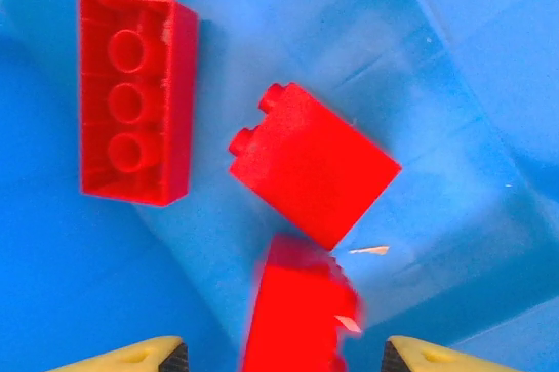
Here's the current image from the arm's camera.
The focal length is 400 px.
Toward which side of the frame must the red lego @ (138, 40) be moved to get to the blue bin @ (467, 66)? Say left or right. right
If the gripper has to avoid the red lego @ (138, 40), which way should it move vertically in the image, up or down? down
